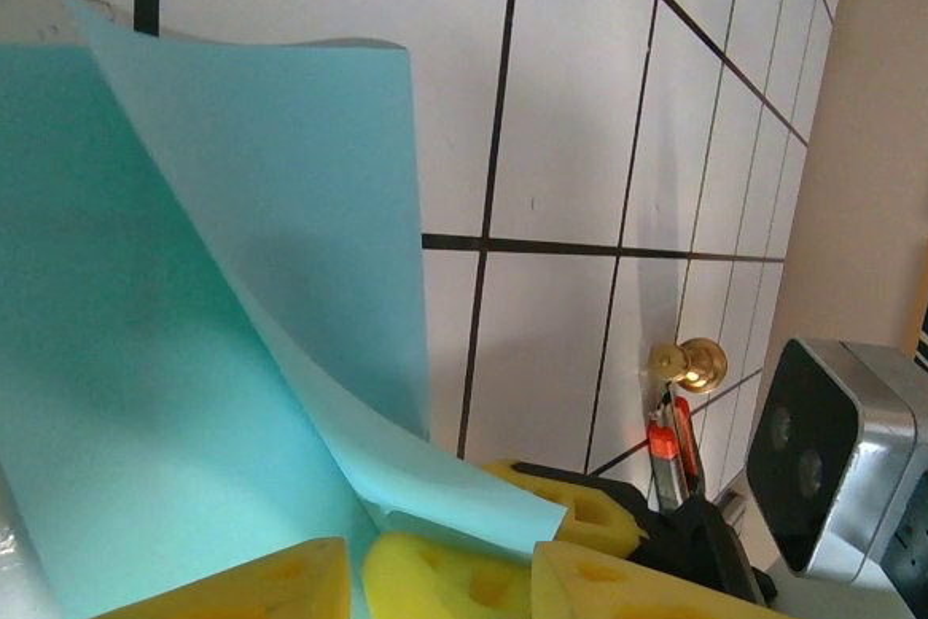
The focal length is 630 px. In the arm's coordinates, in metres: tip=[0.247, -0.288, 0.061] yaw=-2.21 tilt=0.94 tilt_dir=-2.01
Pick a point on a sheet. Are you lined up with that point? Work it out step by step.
Sheet: at (161, 371)
Spot straight below the gripper: (226, 468)
Gap right in the picture ≈ -0.010 m
Gap up in the picture ≈ 0.024 m
Picture right, in the arm's axes = (cos(yaw), sin(yaw)) = (cos(-2.21), sin(-2.21)) = (-0.597, -0.803)
Picture up, in the arm's axes = (-sin(yaw), cos(yaw)) = (0.803, -0.597)
Move = gap right * picture right + gap up * picture up = -0.010 * (-0.597, -0.803) + 0.024 * (0.803, -0.597) = (0.025, -0.006) m
Target = tip + move = (0.247, -0.288) + (0.025, -0.006) = (0.272, -0.294) m
Distance to move = sqrt(0.025^2 + (-0.006)^2) = 0.026 m
Lined up (within 0.02 m)? 0.026 >= 0.02, so no
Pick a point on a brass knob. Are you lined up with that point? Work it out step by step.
Brass knob: at (697, 365)
Spot straight below the gripper: (226, 468)
Gap right in the picture ≈ 0.262 m
Gap up in the picture ≈ -0.046 m, ignoring height (the point only appears above the landing spot because of the viewpoint)
Picture right, in the arm's axes = (cos(yaw), sin(yaw)) = (cos(-2.21), sin(-2.21)) = (-0.597, -0.803)
Picture up, in the arm's axes = (-sin(yaw), cos(yaw)) = (0.803, -0.597)
Move = gap right * picture right + gap up * picture up = 0.262 * (-0.597, -0.803) + (-0.046) * (0.803, -0.597) = (-0.193, -0.183) m
Target = tip + move = (0.247, -0.288) + (-0.193, -0.183) = (0.054, -0.471) m
Distance to move = sqrt((-0.193)^2 + (-0.183)^2) = 0.266 m
Lined up (within 0.02 m)? 0.266 >= 0.02, so no
